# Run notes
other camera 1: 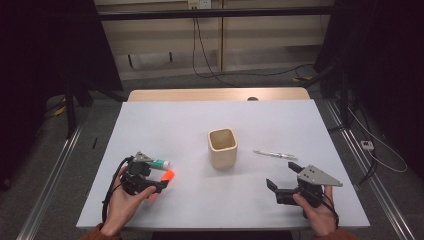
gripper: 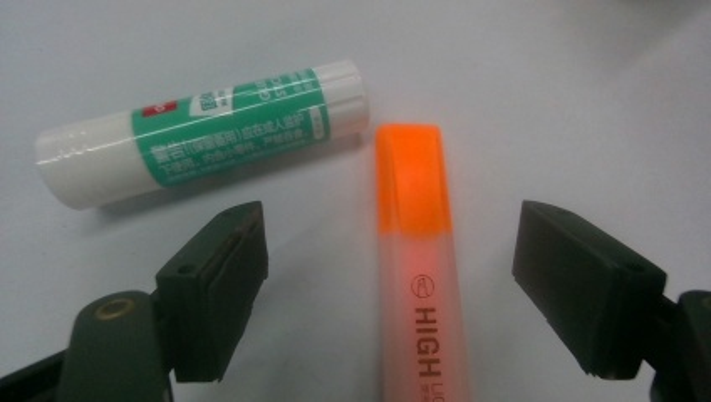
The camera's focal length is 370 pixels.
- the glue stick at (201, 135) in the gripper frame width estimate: 2.4 centimetres
